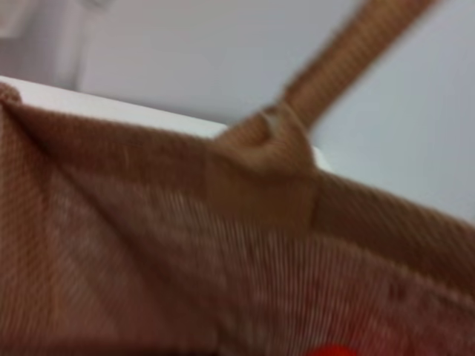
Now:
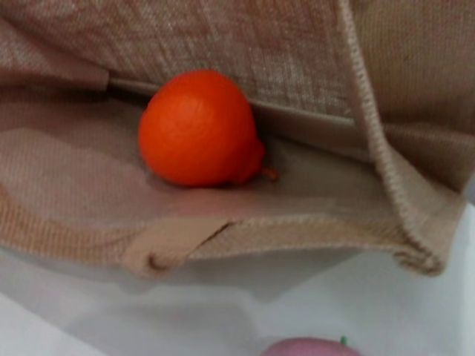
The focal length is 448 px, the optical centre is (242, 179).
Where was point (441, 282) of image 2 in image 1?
out of view
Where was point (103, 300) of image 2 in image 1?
out of view
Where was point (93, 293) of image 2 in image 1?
out of view
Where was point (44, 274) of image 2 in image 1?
out of view
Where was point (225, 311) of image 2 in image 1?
out of view
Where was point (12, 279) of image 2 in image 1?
out of view
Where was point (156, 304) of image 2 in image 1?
out of view
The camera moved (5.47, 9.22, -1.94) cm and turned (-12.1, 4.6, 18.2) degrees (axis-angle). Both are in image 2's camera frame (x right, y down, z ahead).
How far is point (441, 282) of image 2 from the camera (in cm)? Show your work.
Match in image 1: out of view, so can't triangulate
Depth by eye ≈ 26.4 cm
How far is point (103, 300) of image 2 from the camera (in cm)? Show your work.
Match in image 1: out of view, so can't triangulate
Depth by eye ≈ 26.2 cm
